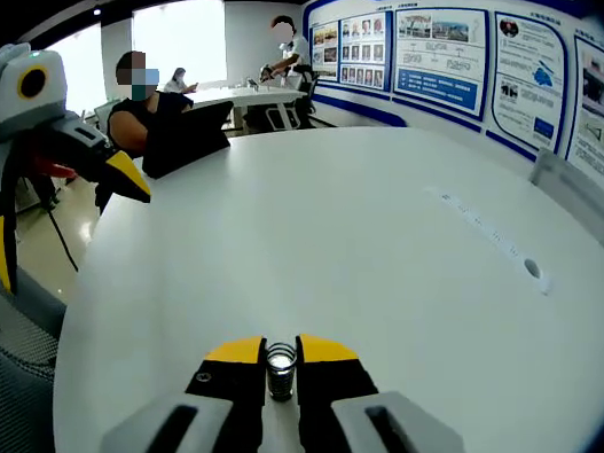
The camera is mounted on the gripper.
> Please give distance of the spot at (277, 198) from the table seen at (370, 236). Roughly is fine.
15 cm.
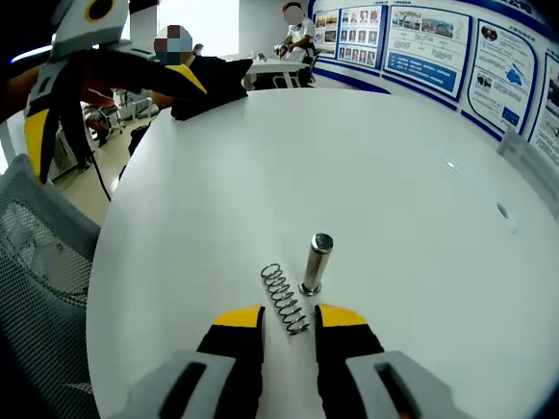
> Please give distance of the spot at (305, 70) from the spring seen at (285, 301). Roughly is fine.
261 cm.
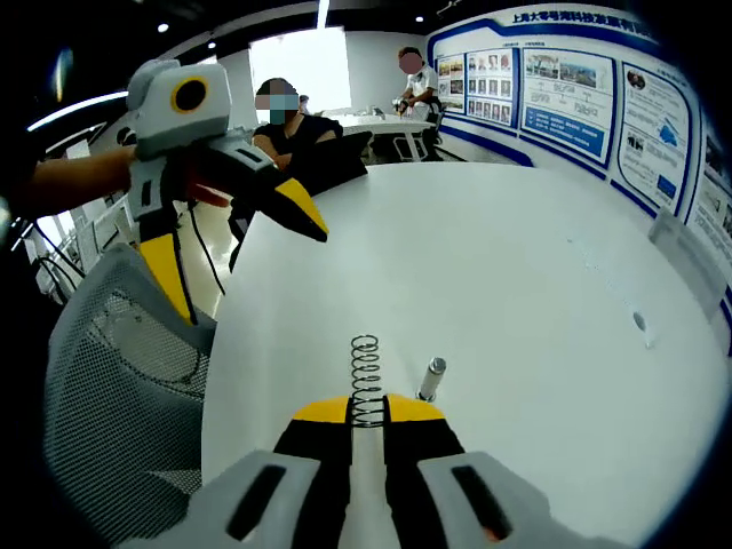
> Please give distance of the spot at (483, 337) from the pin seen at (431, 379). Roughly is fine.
10 cm.
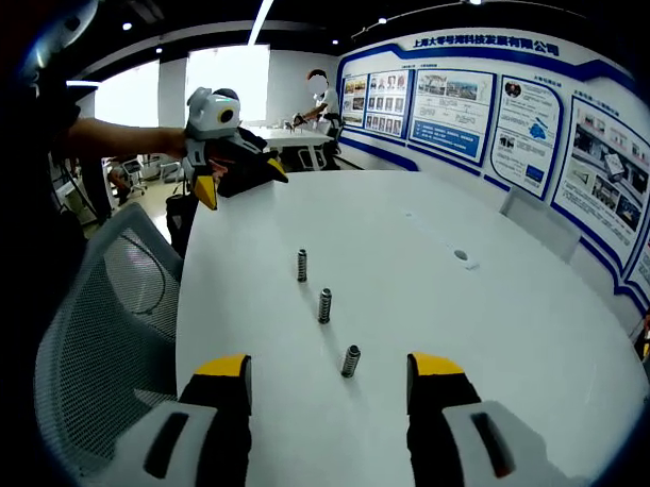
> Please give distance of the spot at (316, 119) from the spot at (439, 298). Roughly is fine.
282 cm.
